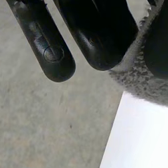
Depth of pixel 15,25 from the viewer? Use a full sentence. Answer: The range from the camera to pixel 15,25 is 65 cm.
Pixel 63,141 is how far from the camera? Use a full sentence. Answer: Pixel 63,141 appears at a camera distance of 65 cm.
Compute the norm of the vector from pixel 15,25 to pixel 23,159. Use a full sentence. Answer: The 3D distance between pixel 15,25 and pixel 23,159 comes to 31 cm.
